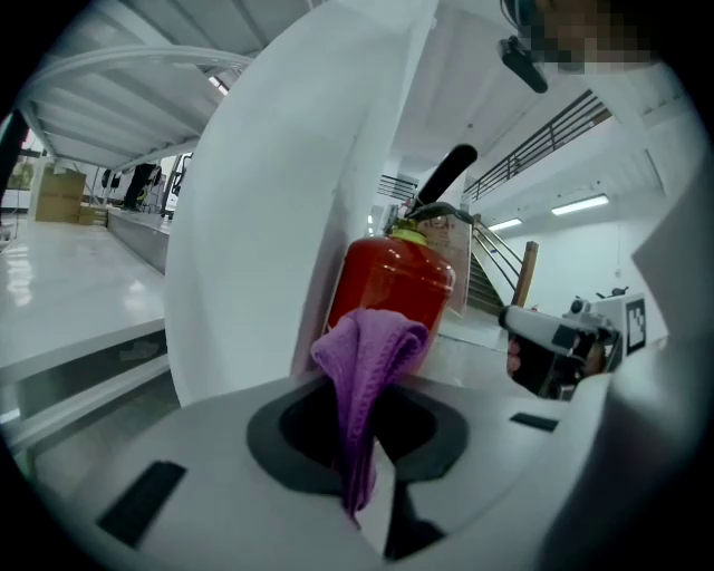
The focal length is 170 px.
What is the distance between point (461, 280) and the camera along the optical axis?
0.188 meters

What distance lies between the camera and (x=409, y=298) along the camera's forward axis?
0.155 metres

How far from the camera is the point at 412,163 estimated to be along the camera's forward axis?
16.875 ft

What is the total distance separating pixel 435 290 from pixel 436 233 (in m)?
0.079

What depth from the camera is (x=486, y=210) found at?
314.5cm

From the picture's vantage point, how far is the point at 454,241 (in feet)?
0.583

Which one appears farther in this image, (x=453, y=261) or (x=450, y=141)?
(x=450, y=141)

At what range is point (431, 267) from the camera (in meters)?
0.151

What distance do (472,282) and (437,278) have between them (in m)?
2.802

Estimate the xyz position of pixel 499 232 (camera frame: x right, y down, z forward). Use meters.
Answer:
(3.913, -1.455, 3.651)

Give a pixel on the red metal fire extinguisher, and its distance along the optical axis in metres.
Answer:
(394, 283), 0.152 metres

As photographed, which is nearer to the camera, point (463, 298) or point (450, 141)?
point (463, 298)

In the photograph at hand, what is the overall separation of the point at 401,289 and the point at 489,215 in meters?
4.893

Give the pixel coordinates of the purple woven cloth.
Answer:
[365,348]

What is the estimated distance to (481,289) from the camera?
227.3 cm

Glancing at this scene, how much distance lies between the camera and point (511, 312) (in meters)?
0.122

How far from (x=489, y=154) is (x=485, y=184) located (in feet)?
6.664

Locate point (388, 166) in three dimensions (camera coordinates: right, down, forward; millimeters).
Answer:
(1196, -4267, 5226)

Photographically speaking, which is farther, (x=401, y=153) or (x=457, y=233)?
(x=401, y=153)
